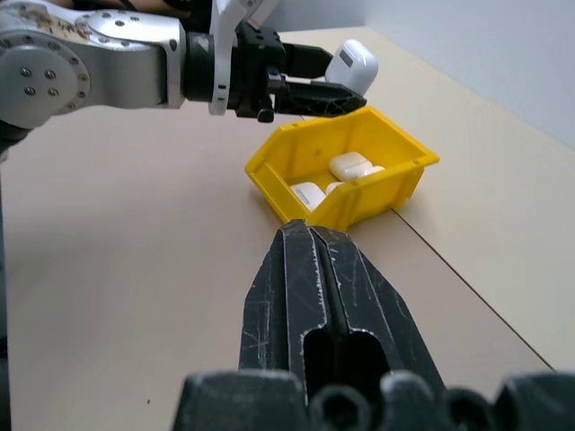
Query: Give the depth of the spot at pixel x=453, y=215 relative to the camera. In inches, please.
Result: Approximately 16.7 in
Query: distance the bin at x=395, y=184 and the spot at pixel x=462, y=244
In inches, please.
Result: Approximately 4.1 in
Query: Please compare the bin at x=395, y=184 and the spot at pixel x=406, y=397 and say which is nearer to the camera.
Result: The spot at pixel x=406, y=397
